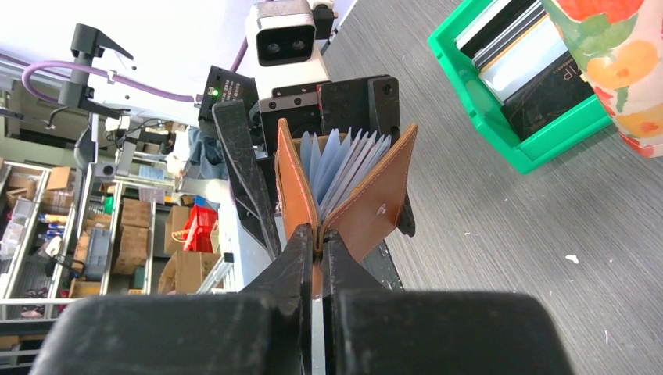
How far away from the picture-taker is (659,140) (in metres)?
0.194

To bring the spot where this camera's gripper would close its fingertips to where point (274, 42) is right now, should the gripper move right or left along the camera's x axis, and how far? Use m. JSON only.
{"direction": "left", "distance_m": 0.033}

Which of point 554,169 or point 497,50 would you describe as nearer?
point 554,169

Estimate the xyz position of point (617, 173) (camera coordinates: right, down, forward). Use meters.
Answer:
(0.247, -0.016, 0.285)

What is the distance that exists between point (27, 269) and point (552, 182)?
4258 mm

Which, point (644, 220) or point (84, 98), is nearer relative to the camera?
point (644, 220)

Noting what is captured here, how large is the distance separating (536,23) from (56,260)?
410.6 centimetres

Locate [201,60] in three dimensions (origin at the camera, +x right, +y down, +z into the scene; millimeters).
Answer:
(-287, -299, 765)

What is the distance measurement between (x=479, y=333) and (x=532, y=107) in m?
0.367

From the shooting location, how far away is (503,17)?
34.7cm

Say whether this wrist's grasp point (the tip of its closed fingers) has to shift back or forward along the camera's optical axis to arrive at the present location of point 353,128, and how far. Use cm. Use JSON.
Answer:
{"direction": "forward", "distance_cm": 12.4}

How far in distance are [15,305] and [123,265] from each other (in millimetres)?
884

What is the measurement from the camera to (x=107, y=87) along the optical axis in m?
0.390

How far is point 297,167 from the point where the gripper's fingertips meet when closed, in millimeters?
31

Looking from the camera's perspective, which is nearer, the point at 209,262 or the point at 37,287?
the point at 209,262

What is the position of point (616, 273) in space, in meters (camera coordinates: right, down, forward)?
(0.237, 0.067, 0.274)

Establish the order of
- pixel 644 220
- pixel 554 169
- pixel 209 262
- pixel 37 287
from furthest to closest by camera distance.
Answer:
pixel 37 287 → pixel 209 262 → pixel 554 169 → pixel 644 220

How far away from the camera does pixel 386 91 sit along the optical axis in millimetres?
259

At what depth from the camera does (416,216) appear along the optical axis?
452mm

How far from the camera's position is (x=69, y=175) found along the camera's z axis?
375.2cm

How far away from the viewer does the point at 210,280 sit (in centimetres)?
97.6

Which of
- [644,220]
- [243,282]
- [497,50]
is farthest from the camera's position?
[243,282]

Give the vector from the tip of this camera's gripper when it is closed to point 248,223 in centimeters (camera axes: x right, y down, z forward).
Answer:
(-6.0, 0.7, 11.9)

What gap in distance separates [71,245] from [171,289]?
1.328 meters

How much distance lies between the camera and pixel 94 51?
0.379 meters

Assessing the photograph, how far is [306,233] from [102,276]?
402.9cm

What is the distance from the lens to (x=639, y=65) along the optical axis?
0.516 feet
